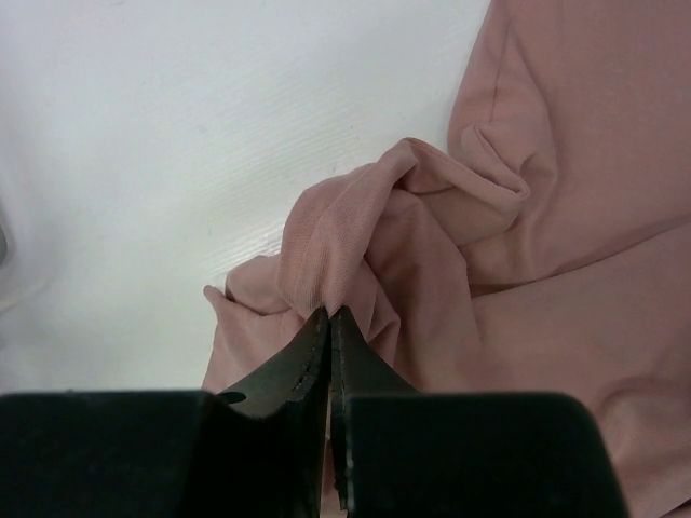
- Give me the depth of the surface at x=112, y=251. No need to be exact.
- 305 millimeters
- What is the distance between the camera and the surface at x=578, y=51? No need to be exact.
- 198 millimeters
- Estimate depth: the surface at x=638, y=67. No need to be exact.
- 191 millimeters
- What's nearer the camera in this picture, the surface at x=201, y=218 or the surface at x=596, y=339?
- the surface at x=596, y=339
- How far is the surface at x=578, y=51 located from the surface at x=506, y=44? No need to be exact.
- 32 millimeters
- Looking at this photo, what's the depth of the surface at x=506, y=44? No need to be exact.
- 206 millimeters
